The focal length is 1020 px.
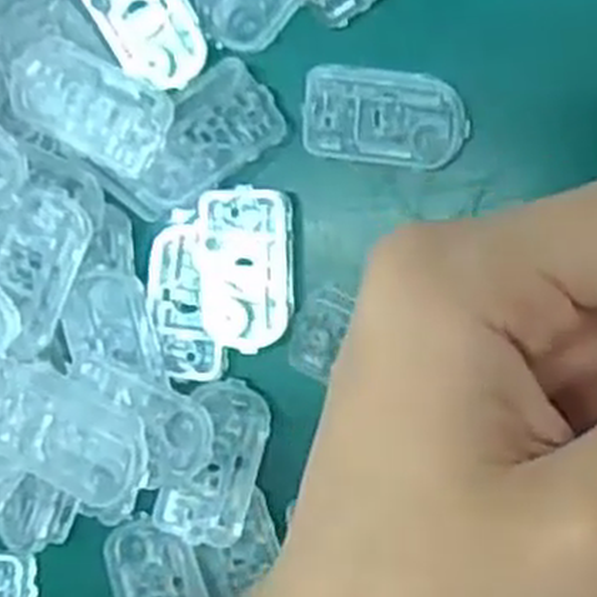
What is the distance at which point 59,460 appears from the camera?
23.1cm

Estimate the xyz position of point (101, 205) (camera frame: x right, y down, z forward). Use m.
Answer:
(-0.045, -0.022, 0.244)

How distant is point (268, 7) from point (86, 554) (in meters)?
0.14

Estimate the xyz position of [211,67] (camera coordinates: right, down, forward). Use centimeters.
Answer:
(-2.0, -5.3, 23.7)

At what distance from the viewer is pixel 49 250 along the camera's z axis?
9.48 inches

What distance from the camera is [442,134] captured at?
22.7 cm

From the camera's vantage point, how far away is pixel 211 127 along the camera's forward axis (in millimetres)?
237

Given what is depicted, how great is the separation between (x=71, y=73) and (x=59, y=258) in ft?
0.14

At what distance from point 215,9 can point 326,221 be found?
2.17 inches

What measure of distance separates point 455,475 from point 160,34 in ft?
0.46

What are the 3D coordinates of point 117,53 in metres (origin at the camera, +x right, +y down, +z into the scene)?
(-0.041, -0.056, 0.238)

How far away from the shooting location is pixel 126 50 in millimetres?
238

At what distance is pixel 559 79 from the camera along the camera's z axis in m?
0.23

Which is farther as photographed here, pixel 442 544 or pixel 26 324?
pixel 26 324

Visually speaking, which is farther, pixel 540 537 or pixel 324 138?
pixel 324 138

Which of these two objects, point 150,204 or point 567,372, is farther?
point 150,204

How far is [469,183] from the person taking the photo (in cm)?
23.1

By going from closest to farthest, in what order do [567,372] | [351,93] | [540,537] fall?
[540,537]
[567,372]
[351,93]

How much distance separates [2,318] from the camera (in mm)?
240

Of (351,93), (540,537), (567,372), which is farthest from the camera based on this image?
(351,93)

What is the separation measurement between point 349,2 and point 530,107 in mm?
47

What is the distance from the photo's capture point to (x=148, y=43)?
0.24 meters
